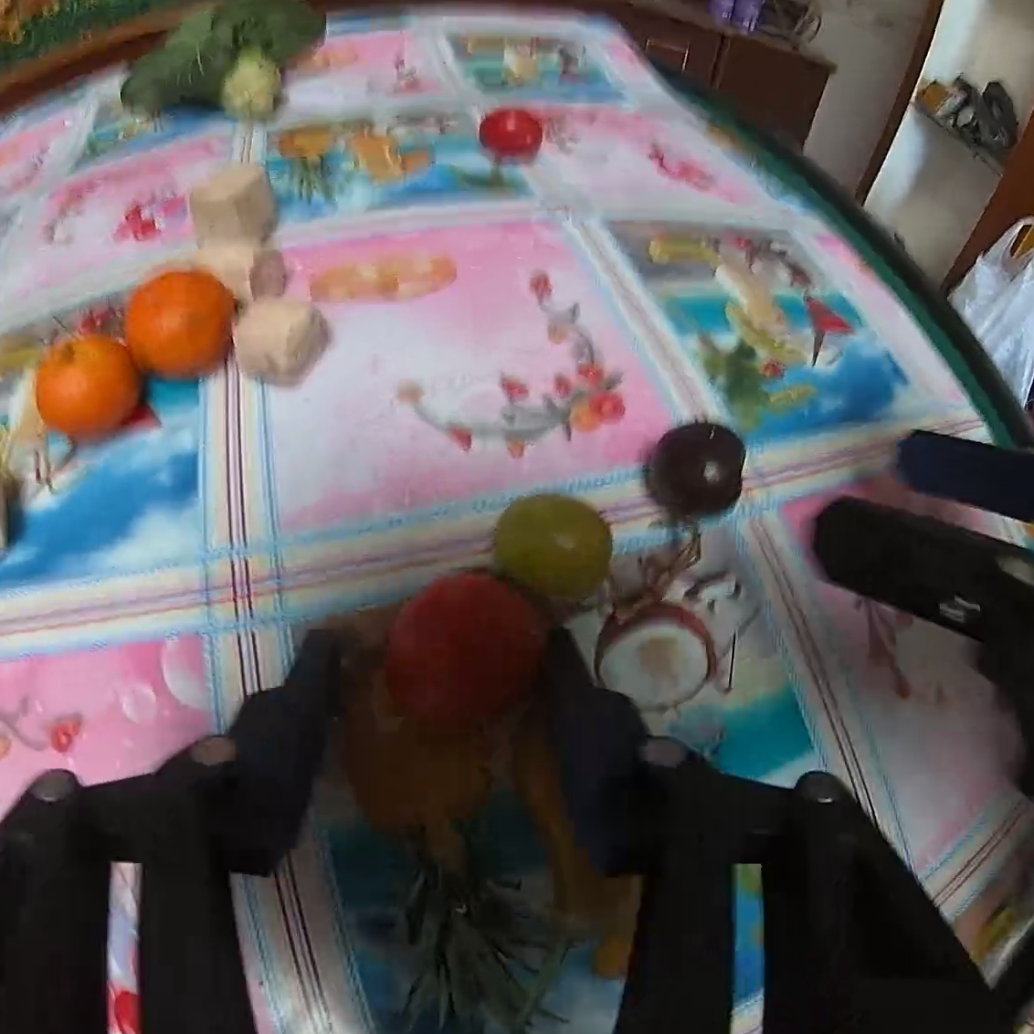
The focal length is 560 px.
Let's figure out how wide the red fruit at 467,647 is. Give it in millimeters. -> 30 millimeters
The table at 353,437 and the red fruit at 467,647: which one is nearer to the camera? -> the red fruit
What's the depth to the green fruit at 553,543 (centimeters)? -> 11.9 centimeters
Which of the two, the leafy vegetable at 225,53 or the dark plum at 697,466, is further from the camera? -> the leafy vegetable
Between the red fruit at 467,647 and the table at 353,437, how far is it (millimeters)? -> 76 millimeters
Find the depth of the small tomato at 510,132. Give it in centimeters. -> 22.8 centimeters
